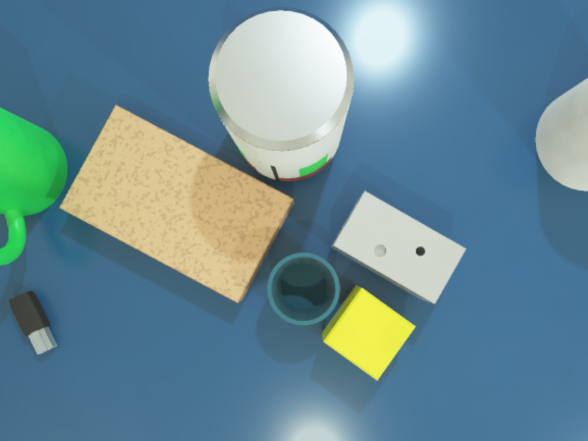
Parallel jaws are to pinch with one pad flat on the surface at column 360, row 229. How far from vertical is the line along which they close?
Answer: 0 deg.
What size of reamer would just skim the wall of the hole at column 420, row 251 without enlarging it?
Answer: 0.6 cm.
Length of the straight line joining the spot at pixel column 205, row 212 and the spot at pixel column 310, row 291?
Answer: 9.0 cm.
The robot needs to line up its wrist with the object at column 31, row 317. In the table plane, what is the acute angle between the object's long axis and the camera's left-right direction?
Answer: 63 deg.
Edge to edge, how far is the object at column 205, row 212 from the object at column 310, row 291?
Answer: 1.3 cm.
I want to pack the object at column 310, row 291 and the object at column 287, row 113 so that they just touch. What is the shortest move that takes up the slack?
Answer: 5.1 cm.
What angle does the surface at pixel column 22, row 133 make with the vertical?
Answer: 0 deg.
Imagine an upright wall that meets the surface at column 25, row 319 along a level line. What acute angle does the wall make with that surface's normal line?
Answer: 0 deg.
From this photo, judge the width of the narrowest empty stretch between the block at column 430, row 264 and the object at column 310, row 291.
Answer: 1.0 cm.
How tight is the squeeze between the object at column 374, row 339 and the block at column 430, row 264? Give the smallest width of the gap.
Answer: 1.4 cm.
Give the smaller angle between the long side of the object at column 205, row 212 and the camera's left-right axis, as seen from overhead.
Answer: 28 deg.
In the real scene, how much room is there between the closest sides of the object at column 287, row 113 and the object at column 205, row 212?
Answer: 0.7 cm.
